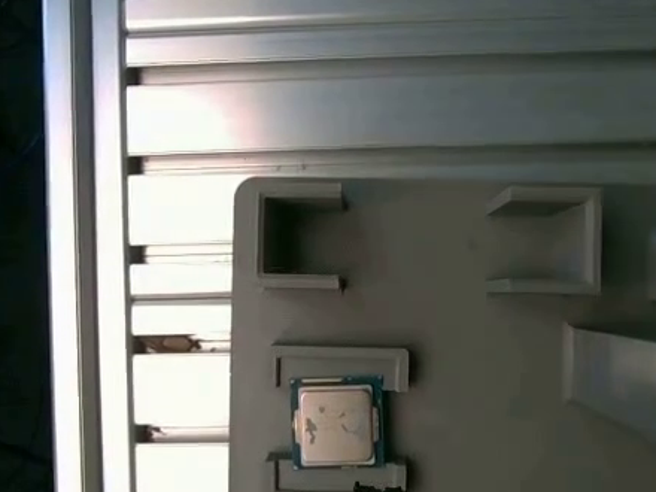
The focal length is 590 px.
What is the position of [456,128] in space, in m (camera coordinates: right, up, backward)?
(0.056, 0.051, -0.259)

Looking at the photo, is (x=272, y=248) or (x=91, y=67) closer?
(x=272, y=248)

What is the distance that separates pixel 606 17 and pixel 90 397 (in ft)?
0.93

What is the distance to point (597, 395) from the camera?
0.702 feet

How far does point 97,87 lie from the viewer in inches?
10.57

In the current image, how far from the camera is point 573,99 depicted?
25.7 cm

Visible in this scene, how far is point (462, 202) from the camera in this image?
250mm

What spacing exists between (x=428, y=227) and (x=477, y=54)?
0.08 metres

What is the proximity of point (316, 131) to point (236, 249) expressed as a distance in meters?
0.06

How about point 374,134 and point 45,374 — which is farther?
point 45,374

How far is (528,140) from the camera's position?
0.26 meters

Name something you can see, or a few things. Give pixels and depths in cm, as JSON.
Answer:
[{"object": "grey holder plate", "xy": [491, 369], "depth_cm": 24.6}, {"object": "cpu", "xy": [337, 422], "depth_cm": 23.5}]

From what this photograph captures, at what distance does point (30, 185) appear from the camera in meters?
1.12

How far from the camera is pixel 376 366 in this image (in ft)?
0.78

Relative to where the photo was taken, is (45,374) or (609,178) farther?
(45,374)

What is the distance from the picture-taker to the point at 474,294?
24.8 cm

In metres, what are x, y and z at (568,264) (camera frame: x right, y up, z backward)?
(0.093, -0.007, -0.225)

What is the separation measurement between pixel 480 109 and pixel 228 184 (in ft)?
0.38
